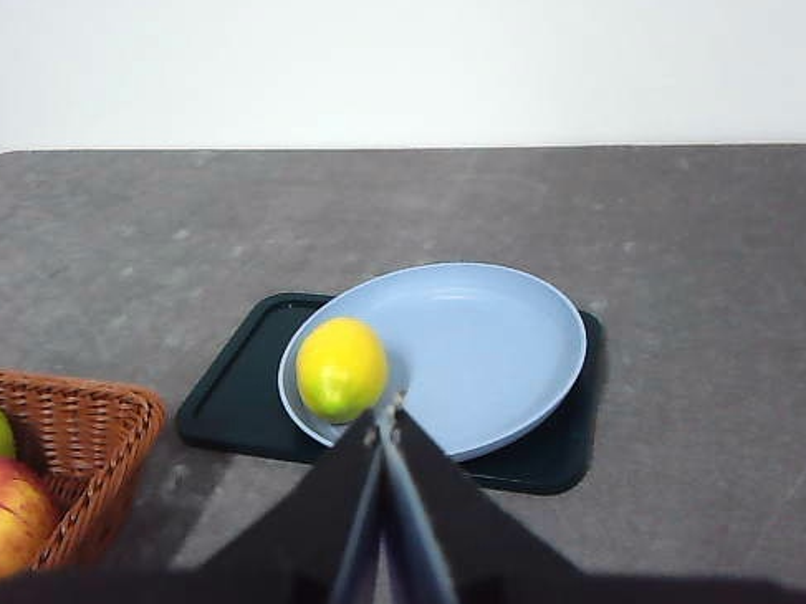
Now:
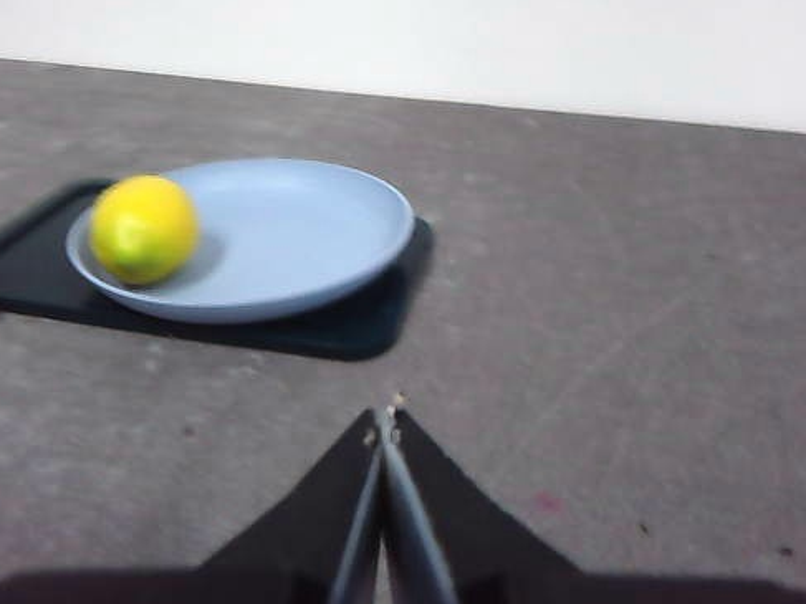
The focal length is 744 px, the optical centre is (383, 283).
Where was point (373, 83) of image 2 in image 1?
[513, 135]
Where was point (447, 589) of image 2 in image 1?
on the gripper
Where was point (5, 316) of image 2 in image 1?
[236, 459]
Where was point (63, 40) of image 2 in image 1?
[219, 127]
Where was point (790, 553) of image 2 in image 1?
out of view
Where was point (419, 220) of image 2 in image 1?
[587, 317]
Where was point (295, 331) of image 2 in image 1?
[491, 466]
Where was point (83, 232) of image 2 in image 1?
[290, 377]
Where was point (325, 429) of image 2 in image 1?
hidden
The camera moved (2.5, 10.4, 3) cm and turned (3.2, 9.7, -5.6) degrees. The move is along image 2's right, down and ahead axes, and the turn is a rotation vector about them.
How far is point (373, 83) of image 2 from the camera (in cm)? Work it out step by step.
Match in image 1: (513, 135)
Lens distortion: small
With the camera's turn undone = (513, 135) rotated by (-3.2, -9.7, 5.6) degrees = (397, 187)
Shift in y = 187 - 83 = 104 px
Pixels from centre = 187 - 283 = -96 px
Depth = (focal length * move down - pixels from centre * move ahead) / shift = (744 * 10.4 - (-96) * 3) / 104 = (7737.6 - (-288)) / 104 = 8025.6 / 104 = 77.2 cm
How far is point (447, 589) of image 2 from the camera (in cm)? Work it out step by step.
Match in image 1: it moves with the camera, so can't triangulate
Depth by eye ≈ 7.8 cm
